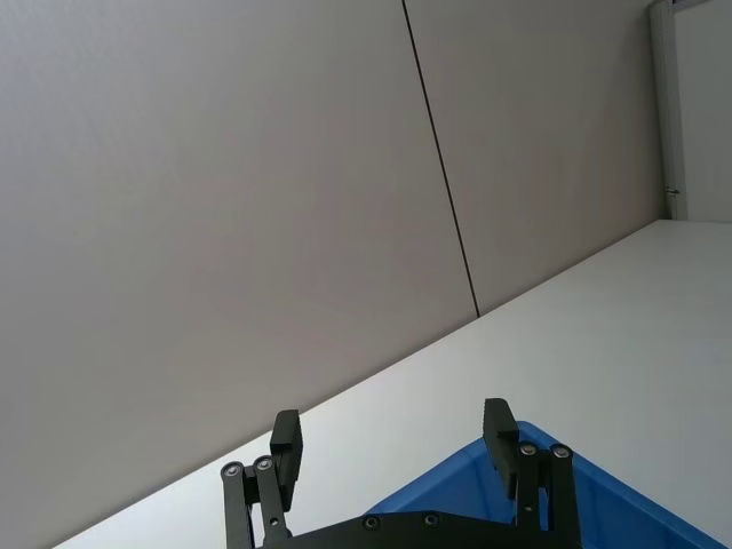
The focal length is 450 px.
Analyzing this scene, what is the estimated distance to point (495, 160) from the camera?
2.039 ft

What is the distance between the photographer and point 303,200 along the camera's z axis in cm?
50.5

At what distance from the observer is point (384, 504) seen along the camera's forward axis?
0.28 metres

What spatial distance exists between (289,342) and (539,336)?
30.5 centimetres

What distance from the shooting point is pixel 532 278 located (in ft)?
2.25

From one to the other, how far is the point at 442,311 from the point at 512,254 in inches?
5.67

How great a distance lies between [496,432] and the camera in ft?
0.48

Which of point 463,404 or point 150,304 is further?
point 463,404

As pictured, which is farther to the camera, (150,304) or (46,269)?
(150,304)

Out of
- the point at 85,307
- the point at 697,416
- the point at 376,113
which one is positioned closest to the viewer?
the point at 697,416

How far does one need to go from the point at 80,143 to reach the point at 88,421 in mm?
261

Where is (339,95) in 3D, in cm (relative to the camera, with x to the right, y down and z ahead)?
(-3.3, -19.5, 50.9)

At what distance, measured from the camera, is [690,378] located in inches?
16.52

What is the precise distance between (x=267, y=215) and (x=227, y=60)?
0.527 ft

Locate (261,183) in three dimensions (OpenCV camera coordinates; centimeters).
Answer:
(-11.3, -9.0, 48.0)

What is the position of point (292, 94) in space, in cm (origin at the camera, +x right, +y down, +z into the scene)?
(-8.1, -18.7, 48.4)

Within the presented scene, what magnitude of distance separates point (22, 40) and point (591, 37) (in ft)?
2.30

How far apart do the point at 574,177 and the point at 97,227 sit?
25.13 inches

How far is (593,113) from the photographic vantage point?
26.94 inches

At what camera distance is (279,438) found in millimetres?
150

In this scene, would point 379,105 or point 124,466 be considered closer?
point 124,466

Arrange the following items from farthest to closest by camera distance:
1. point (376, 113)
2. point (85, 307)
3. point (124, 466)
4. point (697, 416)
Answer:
point (376, 113), point (124, 466), point (85, 307), point (697, 416)

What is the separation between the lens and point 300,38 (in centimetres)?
48.3
